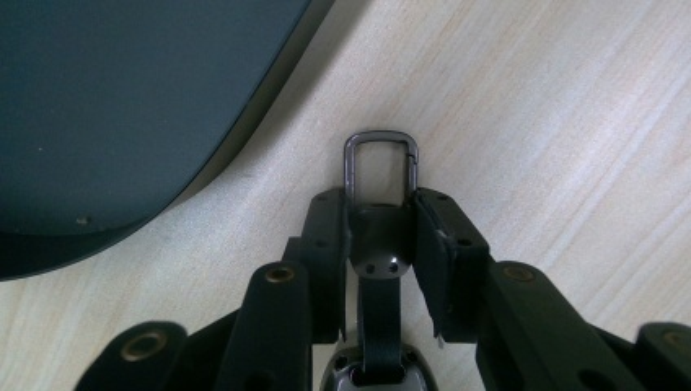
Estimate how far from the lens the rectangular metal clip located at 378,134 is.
10.1 centimetres

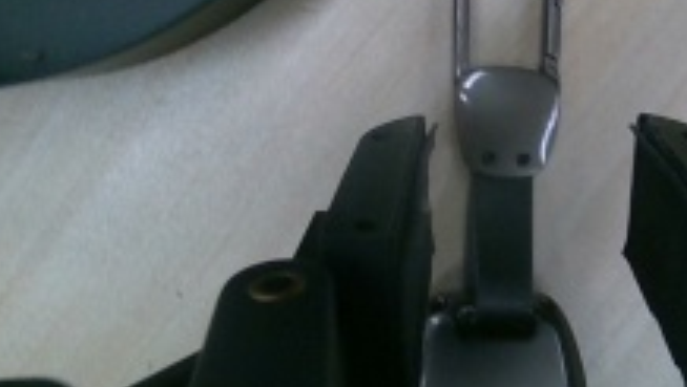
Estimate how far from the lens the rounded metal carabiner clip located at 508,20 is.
13.0 centimetres

